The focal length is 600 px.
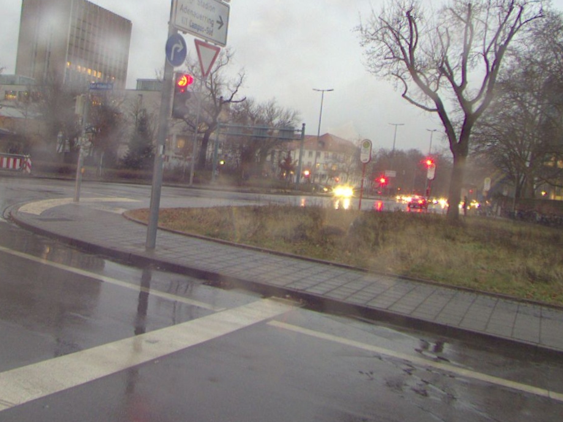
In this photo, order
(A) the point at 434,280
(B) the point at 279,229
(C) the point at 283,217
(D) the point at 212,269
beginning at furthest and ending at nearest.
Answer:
1. (C) the point at 283,217
2. (B) the point at 279,229
3. (A) the point at 434,280
4. (D) the point at 212,269

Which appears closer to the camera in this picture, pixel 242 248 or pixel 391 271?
pixel 391 271

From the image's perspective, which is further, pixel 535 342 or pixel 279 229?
pixel 279 229

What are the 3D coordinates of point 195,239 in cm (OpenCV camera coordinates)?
(-182, 59, 1269)

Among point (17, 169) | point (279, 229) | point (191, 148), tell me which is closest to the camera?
point (279, 229)

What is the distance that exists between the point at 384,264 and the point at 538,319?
10.6ft

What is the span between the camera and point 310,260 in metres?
11.9

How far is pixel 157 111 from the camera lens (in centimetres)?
1089

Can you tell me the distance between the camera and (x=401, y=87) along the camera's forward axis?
2934 centimetres

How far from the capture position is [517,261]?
1444cm

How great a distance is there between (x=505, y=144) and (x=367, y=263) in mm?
51834

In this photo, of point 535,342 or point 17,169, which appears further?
point 17,169

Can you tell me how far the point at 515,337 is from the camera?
8.16 m

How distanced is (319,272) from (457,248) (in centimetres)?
609

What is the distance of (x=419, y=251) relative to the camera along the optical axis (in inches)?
545

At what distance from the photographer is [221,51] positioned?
11.6 metres

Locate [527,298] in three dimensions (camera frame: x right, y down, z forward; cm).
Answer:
(391, 135, 1074)

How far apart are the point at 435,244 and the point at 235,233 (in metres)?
5.25

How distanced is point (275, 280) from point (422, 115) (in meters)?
17.6

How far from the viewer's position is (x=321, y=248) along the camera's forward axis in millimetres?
12971

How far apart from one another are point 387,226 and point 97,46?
11.1 meters

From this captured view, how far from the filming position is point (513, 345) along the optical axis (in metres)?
7.95

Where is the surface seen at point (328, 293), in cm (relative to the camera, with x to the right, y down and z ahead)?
(64, 114, 907)
